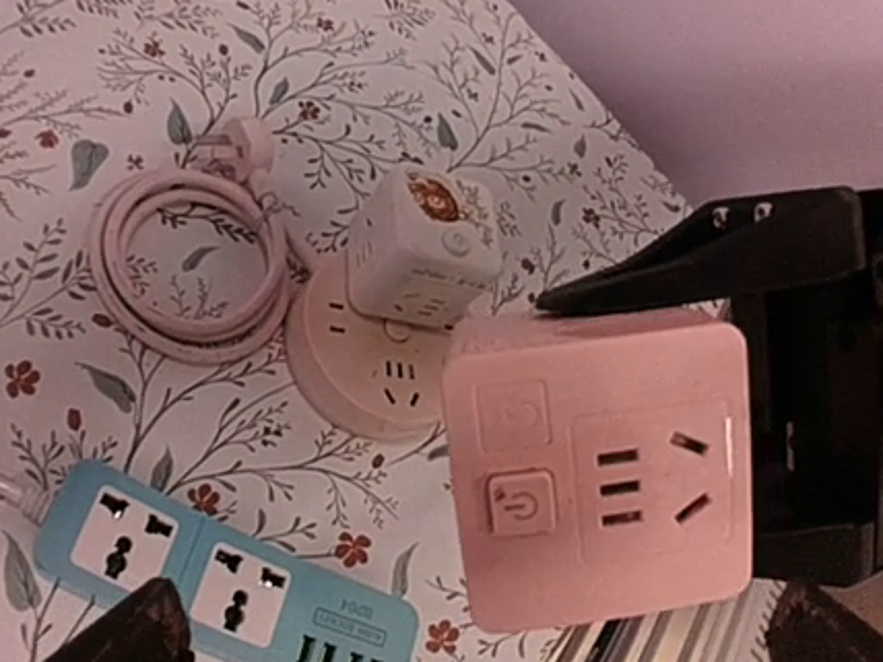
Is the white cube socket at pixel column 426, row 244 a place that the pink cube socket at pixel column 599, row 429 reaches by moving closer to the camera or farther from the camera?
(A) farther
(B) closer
A
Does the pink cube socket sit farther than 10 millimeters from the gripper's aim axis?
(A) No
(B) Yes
B
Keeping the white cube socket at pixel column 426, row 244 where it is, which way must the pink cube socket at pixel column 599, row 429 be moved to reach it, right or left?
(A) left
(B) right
A
